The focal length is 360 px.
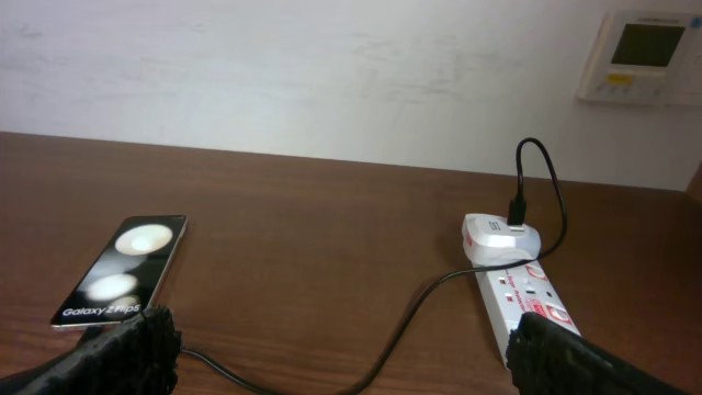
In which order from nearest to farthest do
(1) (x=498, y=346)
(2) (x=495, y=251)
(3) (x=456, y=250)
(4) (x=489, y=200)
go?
(1) (x=498, y=346) < (2) (x=495, y=251) < (3) (x=456, y=250) < (4) (x=489, y=200)

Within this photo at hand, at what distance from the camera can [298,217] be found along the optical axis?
1.512 ft

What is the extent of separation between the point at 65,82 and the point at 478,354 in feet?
2.414

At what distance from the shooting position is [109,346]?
0.070 metres

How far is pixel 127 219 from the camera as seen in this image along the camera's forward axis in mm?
420

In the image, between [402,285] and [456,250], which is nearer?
[402,285]

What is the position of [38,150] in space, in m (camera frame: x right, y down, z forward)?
(-0.521, -0.077, 0.594)

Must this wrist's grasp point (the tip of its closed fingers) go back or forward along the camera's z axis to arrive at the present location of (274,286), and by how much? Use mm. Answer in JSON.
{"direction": "forward", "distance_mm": 253}

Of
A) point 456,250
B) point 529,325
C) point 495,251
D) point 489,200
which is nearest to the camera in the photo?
point 529,325

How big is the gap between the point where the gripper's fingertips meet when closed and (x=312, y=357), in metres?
0.211

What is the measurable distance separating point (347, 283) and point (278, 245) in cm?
9.8

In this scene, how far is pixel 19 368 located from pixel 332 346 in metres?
0.231

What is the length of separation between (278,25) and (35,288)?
43.9 centimetres

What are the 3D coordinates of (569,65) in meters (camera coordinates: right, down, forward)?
(0.334, -0.197, 0.531)

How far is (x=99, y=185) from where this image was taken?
0.502 m

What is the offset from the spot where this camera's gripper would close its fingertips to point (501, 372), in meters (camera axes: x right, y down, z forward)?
(0.122, 0.105, 0.186)

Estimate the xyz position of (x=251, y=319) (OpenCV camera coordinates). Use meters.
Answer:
(-0.084, 0.108, 0.311)

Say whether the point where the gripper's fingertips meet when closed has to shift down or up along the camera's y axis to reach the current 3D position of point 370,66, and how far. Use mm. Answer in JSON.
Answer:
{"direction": "up", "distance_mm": 236}

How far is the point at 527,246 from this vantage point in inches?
13.52

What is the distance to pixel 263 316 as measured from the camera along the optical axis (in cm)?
31.5

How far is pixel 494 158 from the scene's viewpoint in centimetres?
60.9

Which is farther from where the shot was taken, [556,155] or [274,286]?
[556,155]

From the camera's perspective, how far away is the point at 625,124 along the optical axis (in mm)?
566

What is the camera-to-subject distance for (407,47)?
21.10 inches

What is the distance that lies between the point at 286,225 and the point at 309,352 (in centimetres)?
18.8

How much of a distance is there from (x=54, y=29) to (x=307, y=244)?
1.783 ft

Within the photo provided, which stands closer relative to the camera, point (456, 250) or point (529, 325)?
point (529, 325)
